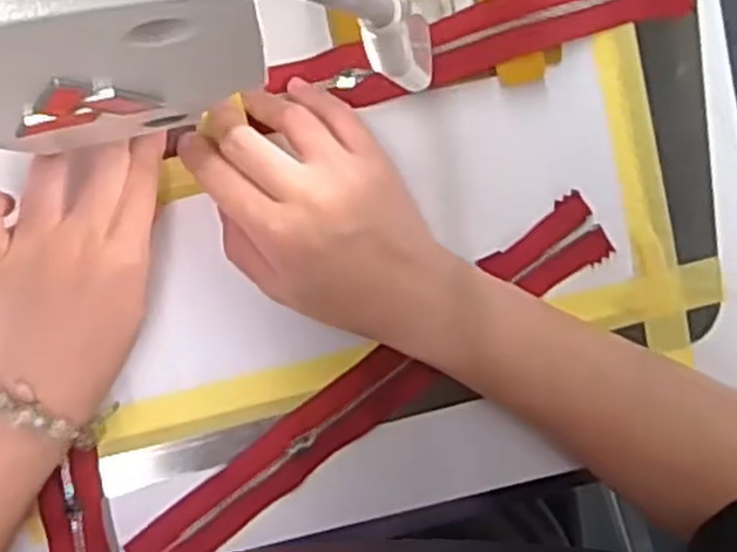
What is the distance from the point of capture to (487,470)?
0.45m

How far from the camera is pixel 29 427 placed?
1.152 ft

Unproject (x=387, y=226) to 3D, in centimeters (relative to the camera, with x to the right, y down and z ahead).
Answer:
(0.8, -2.2, 37.5)

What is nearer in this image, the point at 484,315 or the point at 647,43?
the point at 484,315

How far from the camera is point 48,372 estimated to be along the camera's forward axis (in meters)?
0.36

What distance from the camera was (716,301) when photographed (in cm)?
46.5

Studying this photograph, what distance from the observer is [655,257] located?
1.510 ft

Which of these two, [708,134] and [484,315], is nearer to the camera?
[484,315]

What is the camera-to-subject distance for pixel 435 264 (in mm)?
382

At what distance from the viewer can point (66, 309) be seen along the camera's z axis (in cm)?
35.5

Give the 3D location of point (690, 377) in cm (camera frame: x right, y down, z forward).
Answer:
(15.2, 4.9, 40.8)

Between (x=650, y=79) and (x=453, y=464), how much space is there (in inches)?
9.05

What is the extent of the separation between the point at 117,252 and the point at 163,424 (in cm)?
10.1

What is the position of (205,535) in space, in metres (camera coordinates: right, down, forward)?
(-0.082, 0.131, 0.422)

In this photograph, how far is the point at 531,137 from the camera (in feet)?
1.47

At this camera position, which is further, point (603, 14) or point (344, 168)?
point (603, 14)

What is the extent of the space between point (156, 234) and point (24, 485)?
13.1 cm

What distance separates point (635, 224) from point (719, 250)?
0.05 metres

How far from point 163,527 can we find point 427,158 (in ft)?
0.76

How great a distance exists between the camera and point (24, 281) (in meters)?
0.35

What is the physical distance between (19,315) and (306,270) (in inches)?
4.88
